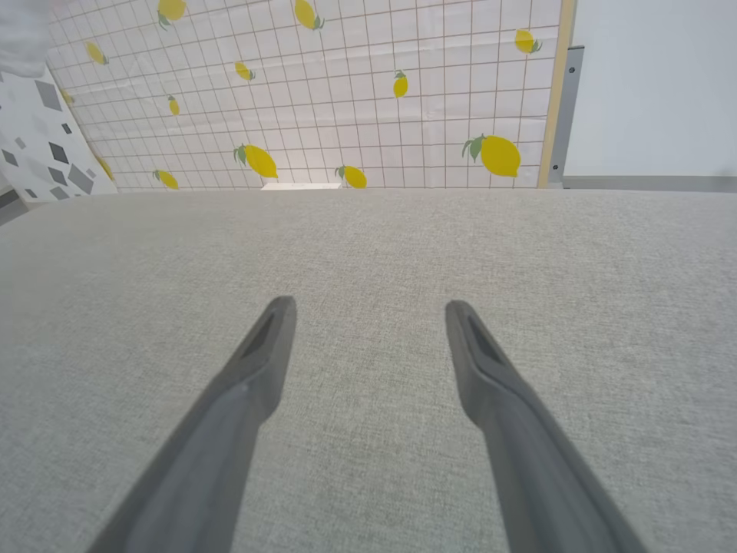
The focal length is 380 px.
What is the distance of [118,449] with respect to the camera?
179 mm

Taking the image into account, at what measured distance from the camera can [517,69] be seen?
2.310 feet

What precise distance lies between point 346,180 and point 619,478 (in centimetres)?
87.5

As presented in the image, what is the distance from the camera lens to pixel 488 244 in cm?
27.8

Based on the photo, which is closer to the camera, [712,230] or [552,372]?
[552,372]

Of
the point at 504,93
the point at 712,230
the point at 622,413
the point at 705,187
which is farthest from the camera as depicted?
the point at 705,187

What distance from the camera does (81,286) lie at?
0.296m

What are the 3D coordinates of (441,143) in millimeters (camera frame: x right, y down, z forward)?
(161, -291, 827)

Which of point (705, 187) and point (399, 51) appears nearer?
point (399, 51)

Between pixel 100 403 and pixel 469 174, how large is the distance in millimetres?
811

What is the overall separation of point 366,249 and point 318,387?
0.127 m

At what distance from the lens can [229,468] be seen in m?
0.065

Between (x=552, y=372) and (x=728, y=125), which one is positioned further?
(x=728, y=125)

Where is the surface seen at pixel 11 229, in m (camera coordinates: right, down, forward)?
(-0.453, -0.060, 0.451)

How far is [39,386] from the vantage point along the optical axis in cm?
21.6

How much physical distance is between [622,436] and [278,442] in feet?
0.482

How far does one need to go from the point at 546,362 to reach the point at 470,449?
61mm

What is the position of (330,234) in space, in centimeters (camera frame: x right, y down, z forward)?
(-3.1, -3.5, 31.5)

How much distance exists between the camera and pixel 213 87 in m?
0.884

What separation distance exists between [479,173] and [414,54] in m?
0.281

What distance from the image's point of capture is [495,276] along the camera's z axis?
0.246 metres

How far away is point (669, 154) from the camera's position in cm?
87.3

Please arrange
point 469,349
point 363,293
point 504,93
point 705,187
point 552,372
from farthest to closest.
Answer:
point 705,187
point 504,93
point 363,293
point 552,372
point 469,349
